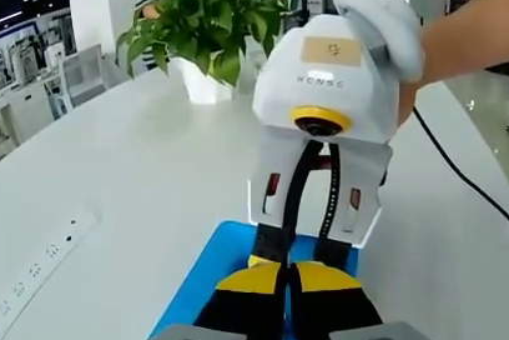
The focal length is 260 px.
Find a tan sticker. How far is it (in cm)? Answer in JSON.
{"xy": [321, 49], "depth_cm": 10.6}
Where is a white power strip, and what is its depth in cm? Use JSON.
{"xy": [74, 229], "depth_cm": 26.4}
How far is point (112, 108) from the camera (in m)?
0.671
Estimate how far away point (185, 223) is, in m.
0.291
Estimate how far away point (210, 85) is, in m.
0.596
